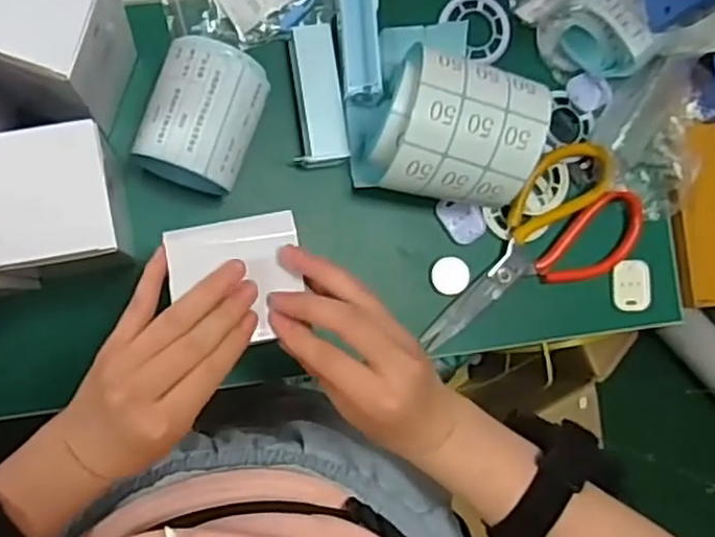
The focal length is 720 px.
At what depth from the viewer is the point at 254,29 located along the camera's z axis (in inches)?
21.69

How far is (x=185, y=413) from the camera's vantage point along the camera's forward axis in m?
0.349

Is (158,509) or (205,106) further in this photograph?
(205,106)

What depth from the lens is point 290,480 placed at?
0.395 m

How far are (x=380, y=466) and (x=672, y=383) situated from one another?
3.567 feet

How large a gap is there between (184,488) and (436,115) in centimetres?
28.9

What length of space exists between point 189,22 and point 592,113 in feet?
1.058

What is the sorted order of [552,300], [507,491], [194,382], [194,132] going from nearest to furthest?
[194,382], [507,491], [194,132], [552,300]

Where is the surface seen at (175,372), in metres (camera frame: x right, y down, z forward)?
(-0.091, 0.052, 0.348)

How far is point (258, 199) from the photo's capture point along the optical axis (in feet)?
1.827

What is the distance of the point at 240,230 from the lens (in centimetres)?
38.1

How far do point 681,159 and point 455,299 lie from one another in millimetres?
205

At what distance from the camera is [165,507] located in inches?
14.60

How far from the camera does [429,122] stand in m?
0.493

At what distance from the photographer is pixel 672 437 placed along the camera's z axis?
1391 millimetres

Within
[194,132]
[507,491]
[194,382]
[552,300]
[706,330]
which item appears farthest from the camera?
[706,330]

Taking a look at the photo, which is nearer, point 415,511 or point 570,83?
point 415,511

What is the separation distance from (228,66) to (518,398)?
62.8 cm

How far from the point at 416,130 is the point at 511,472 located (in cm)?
22.6

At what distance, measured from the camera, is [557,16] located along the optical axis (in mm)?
575

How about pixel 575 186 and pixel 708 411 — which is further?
pixel 708 411

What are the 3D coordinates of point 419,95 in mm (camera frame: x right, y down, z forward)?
(39, -115, 494)

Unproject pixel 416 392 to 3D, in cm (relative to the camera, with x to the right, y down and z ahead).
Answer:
(2.9, 6.3, 37.4)
